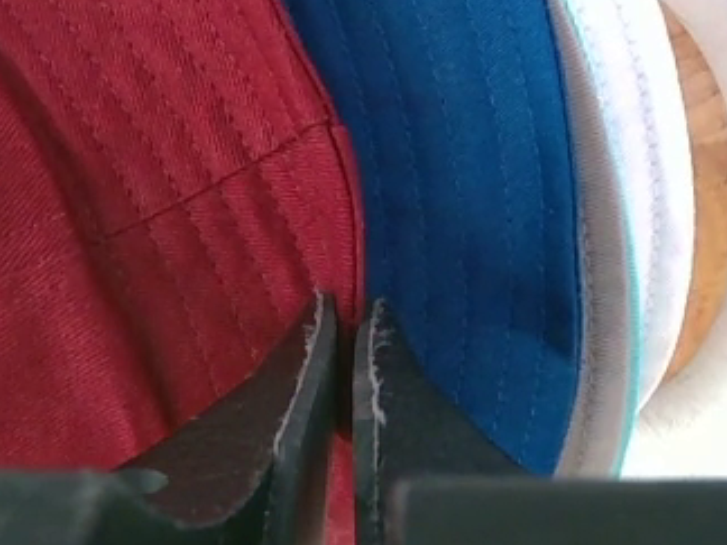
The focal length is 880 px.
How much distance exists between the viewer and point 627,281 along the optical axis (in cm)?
15.2

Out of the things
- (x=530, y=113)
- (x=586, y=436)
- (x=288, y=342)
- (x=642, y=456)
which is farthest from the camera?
(x=642, y=456)

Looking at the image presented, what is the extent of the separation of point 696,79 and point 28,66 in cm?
17.1

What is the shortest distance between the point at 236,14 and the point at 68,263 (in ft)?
0.164

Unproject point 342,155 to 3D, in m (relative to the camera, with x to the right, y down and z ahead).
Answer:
(-0.003, -0.019, 0.140)

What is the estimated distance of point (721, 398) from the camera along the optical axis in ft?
0.834

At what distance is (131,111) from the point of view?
0.148 m

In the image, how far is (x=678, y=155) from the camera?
154 mm

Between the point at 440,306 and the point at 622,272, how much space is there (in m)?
0.032

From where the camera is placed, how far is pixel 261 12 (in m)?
0.138

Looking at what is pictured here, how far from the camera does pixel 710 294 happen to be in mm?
238

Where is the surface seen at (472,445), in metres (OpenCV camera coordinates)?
(0.011, 0.017, 0.085)

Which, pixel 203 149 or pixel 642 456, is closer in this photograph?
pixel 203 149

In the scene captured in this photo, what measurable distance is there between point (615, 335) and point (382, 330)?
5.2 centimetres

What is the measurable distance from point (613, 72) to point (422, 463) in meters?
0.090

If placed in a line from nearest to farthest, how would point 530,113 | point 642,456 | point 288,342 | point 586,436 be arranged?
point 288,342
point 530,113
point 586,436
point 642,456

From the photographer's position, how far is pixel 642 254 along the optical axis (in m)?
0.153

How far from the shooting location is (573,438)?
0.167m

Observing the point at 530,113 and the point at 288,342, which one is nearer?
the point at 288,342

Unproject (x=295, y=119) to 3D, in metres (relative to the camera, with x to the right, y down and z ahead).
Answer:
(-0.011, -0.025, 0.142)

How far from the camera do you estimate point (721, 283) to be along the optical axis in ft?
0.785

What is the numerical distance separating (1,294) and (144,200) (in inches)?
1.10

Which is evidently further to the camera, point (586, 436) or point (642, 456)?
point (642, 456)
